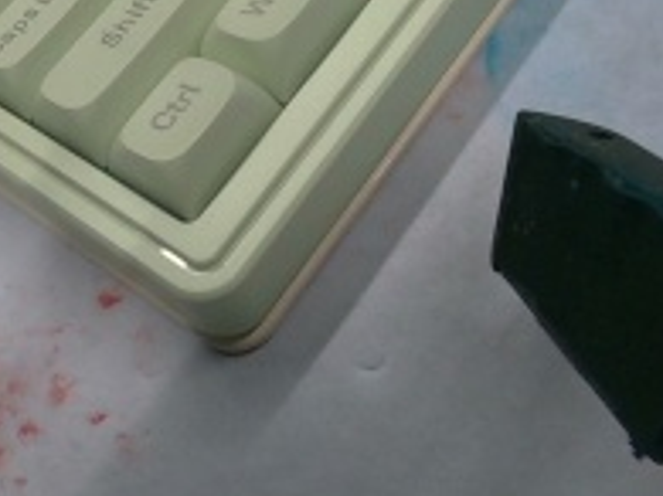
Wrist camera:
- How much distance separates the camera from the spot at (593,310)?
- 3.9 inches
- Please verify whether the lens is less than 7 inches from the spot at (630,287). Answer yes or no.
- yes
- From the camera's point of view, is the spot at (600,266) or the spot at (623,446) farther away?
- the spot at (623,446)
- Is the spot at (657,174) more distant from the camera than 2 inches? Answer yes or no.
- yes
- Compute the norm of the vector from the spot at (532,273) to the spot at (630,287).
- 0.8 inches
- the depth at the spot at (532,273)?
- 4.4 inches
